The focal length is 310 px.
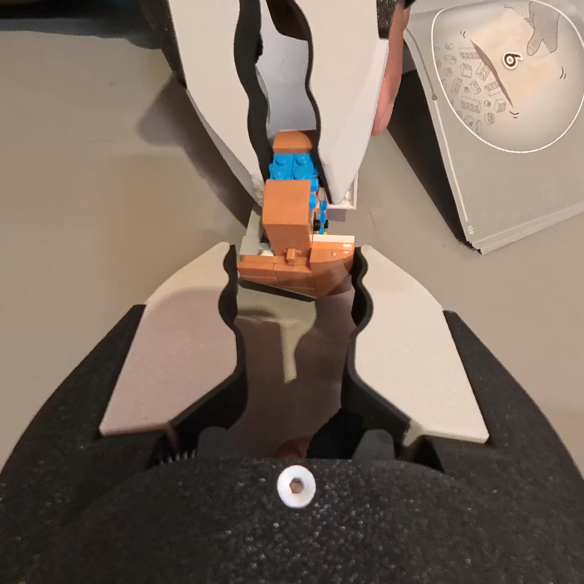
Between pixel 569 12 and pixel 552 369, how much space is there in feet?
0.720

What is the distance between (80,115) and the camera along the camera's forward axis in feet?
0.659

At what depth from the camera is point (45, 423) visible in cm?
6.4

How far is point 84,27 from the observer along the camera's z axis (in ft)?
0.744

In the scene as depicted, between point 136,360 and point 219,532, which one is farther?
point 136,360

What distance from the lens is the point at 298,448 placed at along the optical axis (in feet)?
0.481

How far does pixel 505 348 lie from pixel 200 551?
6.65 inches

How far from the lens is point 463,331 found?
86 mm

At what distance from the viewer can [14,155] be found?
0.189 meters

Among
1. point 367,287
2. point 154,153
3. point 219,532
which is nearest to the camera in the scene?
point 219,532

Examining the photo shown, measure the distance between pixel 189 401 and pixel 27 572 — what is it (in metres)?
0.030

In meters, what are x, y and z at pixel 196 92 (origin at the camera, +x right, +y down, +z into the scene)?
(-0.036, -0.075, 0.112)

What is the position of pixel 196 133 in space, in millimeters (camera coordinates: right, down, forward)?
(-62, -105, 200)

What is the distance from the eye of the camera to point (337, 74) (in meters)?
0.097

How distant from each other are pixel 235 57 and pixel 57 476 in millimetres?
124

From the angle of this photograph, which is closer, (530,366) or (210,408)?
(210,408)

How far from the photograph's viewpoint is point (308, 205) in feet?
0.351

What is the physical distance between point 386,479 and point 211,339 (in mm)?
50

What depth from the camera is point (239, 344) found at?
81mm

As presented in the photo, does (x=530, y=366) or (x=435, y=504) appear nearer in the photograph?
(x=435, y=504)

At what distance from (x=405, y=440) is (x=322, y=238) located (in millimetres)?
75

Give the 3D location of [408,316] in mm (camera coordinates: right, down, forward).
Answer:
(33, 7, 91)

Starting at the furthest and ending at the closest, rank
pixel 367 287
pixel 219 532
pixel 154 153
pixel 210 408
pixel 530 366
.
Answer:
1. pixel 154 153
2. pixel 530 366
3. pixel 367 287
4. pixel 210 408
5. pixel 219 532
